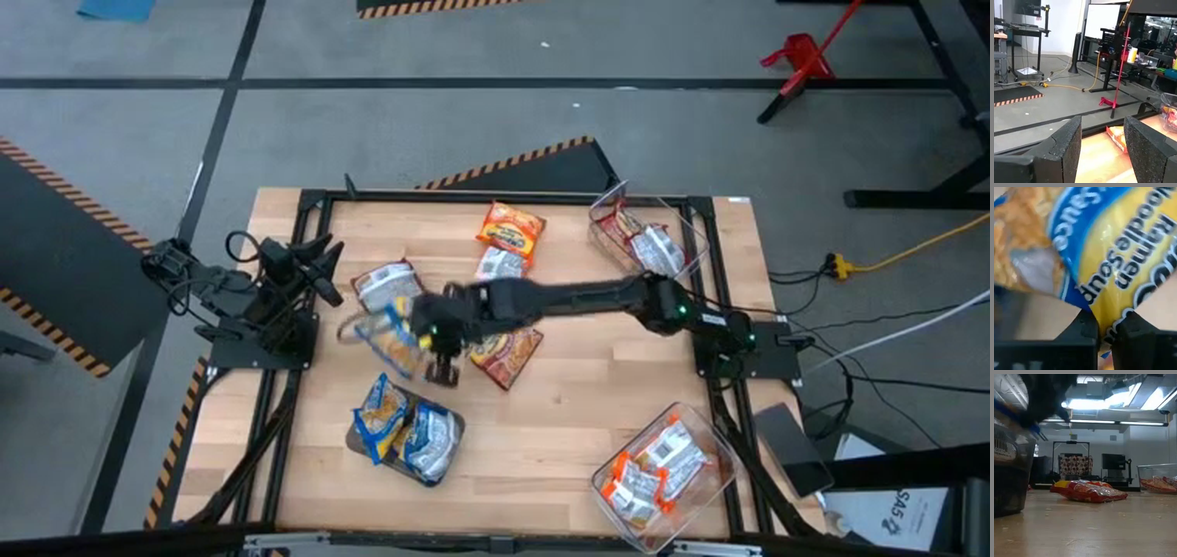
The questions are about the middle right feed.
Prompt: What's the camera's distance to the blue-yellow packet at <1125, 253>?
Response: around 3.1 in

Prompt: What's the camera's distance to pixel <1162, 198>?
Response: around 3.1 in

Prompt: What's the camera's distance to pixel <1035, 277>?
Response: around 3.7 in

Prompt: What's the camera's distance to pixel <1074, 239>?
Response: around 3.2 in

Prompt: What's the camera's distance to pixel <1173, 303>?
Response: around 9.6 in

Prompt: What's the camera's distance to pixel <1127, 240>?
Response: around 3.1 in

